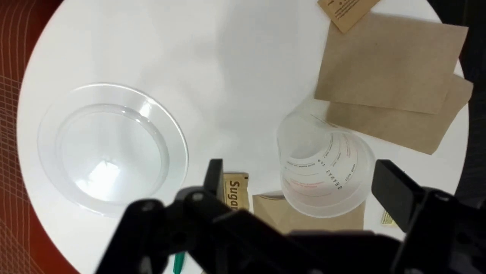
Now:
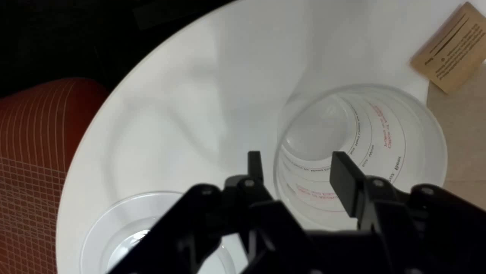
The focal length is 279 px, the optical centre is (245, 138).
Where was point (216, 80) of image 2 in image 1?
out of view
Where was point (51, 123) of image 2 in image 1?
[11, 32]
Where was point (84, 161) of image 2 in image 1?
[43, 44]
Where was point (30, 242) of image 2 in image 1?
out of view
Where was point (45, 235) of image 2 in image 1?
[1, 141]
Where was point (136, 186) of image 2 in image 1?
[89, 74]
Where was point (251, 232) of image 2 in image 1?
on the gripper
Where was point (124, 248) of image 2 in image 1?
[76, 127]
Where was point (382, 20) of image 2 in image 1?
out of view
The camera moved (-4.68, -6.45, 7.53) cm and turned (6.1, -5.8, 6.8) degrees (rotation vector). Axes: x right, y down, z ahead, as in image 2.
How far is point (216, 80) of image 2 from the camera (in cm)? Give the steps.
Same point in image 1: out of view, so can't triangulate
Estimated depth ≈ 24.6 cm
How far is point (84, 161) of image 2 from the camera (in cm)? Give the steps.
Same point in image 1: (43, 44)
Lens distortion: small
Without the rotation = (43, 44) rotated by (-6.1, 5.8, -6.8) degrees = (80, 101)
Shift in y = 101 − 161 = -60 px
Pixels from centre = 101 − 138 = -37 px
Depth = (focal length × move down − pixels from centre × move ahead) / shift = (279 × (-6.45) − (-37) × 7.53) / (-60) = (-1799.55 − (-278.61)) / (-60) = -1520.94 / (-60) = 25.3 cm
